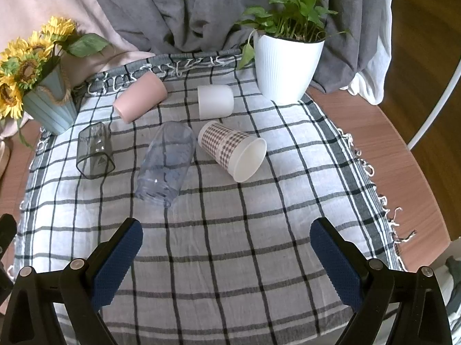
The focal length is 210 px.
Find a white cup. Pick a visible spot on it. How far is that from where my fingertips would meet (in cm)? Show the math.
Where the fingertips would meet: pixel (227, 217), depth ~ 12.9 cm
White cup: pixel (216, 101), depth ~ 37.1 cm
Forward = object depth - fingertip depth = 37.1 - 12.9 = 24.2 cm
Right of the fingertips ~ -1.8 cm
Down from the fingertips ~ -14.0 cm
Distance = sqrt(forward**2 + right**2 + down**2) = sqrt(24.2**2 + (-1.8)**2 + (-14.0)**2) = 28.0 cm
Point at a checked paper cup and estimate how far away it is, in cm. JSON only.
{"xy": [233, 150], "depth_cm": 29.0}
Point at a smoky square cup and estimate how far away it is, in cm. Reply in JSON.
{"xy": [95, 155], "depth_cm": 37.3}
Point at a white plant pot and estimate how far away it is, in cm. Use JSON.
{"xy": [286, 72], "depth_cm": 36.1}
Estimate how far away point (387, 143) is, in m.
0.372
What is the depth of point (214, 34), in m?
0.434
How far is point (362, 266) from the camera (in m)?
0.062
